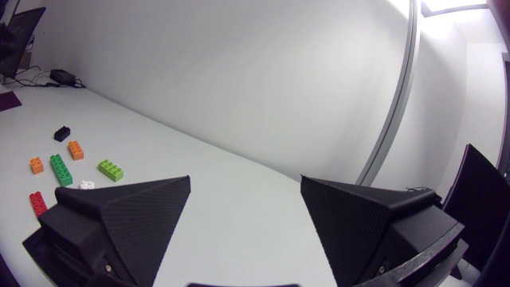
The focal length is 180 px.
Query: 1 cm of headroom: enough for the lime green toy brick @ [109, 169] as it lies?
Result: Nope
